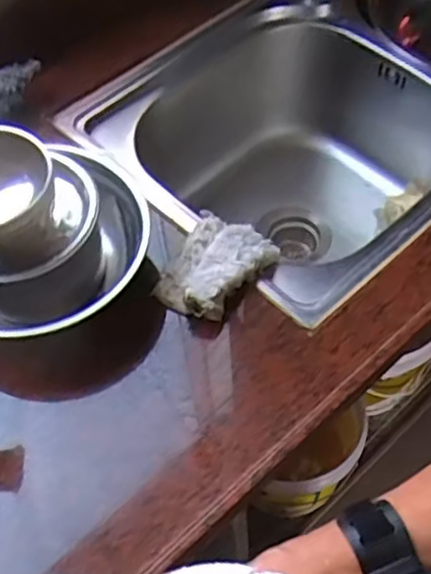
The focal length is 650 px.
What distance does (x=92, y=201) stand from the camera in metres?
0.624

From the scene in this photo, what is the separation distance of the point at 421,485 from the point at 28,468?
355 mm

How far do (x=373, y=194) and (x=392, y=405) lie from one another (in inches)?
20.37

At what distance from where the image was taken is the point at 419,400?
4.626ft

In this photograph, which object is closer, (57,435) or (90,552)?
(90,552)

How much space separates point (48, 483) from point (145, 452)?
3.55 inches

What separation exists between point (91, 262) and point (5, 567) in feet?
1.018

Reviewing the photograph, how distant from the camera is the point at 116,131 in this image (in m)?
0.847

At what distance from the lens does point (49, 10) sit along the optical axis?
92.6 centimetres

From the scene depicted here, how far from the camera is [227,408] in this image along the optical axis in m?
0.589

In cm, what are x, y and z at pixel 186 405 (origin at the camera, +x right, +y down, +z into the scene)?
(-2.6, 11.2, 58.7)

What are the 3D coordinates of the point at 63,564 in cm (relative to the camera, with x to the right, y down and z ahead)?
(-12.5, 22.8, 50.6)

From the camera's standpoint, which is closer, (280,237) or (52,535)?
(52,535)

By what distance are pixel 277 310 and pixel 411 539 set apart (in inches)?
12.30

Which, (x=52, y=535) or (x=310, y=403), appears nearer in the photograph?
(x=52, y=535)

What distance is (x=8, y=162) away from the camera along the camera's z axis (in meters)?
0.624

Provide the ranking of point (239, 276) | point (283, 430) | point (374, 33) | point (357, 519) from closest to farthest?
point (357, 519), point (283, 430), point (239, 276), point (374, 33)

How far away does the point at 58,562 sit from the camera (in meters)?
0.508

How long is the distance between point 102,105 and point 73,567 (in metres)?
0.569

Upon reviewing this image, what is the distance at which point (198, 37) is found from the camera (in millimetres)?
956

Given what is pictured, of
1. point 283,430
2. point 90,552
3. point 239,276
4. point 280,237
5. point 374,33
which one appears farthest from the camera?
point 280,237

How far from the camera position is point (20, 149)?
0.624 metres

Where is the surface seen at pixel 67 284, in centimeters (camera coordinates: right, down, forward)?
(-14.9, 0.3, 67.8)
